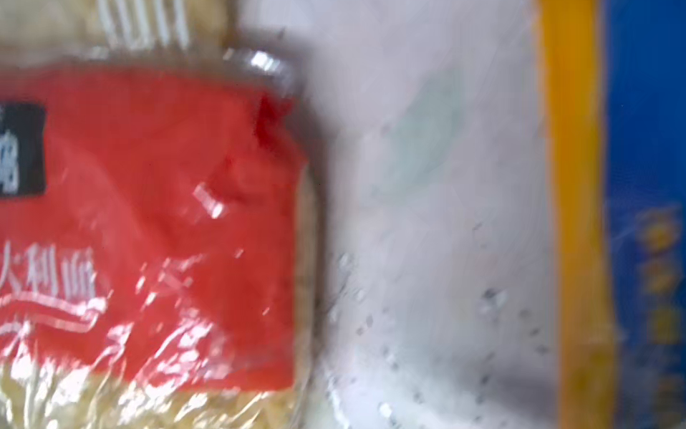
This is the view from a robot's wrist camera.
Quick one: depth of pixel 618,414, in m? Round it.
0.11 meters
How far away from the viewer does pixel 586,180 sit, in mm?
110 millimeters
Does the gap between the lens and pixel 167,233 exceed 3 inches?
yep
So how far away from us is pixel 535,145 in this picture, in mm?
117 millimeters
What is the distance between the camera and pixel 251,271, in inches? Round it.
5 inches
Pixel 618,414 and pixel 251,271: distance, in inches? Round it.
4 inches
